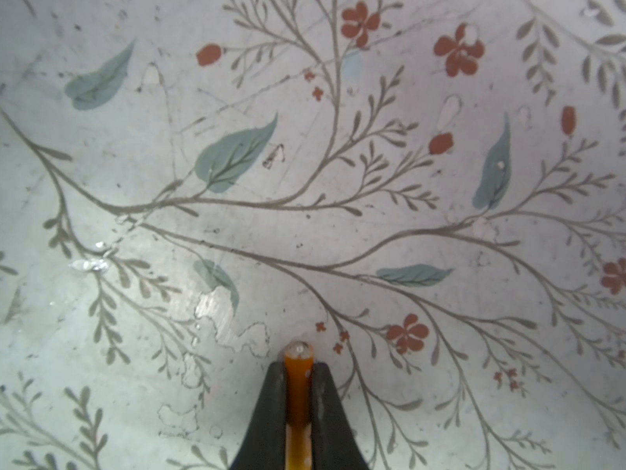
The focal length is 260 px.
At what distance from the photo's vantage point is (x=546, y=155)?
0.10 meters

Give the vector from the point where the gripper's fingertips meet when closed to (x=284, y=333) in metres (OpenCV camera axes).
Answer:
(-0.005, -0.015, 0.001)

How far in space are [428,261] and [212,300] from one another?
80 millimetres

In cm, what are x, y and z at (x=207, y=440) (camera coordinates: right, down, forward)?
(-4.0, 7.2, 9.8)

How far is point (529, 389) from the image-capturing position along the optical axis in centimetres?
11.4

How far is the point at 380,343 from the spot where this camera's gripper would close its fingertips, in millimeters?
34

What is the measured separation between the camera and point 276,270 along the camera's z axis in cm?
9.3

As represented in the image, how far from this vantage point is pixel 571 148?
10.2 cm

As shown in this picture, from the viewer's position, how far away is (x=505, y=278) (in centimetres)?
10.6

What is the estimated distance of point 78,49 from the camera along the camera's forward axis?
0.248 feet

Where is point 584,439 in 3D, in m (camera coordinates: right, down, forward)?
(0.116, 0.082, 0.121)

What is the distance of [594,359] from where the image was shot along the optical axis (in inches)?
4.58

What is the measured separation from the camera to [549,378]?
0.376 feet

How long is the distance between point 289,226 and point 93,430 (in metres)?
0.10

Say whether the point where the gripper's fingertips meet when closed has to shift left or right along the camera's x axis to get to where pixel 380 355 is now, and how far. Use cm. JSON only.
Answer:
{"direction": "right", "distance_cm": 3.2}

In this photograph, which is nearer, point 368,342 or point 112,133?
point 112,133

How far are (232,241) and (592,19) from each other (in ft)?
0.48

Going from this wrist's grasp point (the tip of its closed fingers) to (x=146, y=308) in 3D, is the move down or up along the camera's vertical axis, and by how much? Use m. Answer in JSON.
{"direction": "up", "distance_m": 0.024}

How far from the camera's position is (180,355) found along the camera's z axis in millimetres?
92

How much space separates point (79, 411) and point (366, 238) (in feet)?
0.39

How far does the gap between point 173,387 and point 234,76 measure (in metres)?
0.10

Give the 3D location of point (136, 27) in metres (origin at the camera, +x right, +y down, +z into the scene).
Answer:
(-0.055, -0.060, 0.077)

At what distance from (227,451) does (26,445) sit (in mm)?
70
